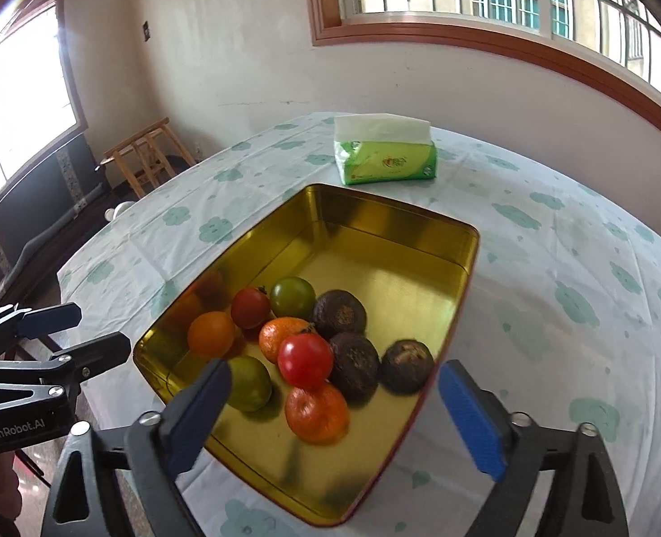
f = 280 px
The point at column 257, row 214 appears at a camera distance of 33.9 centimeters.
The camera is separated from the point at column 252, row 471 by 13.6 centimeters.
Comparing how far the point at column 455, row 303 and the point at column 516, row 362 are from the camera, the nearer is the point at column 516, row 362.
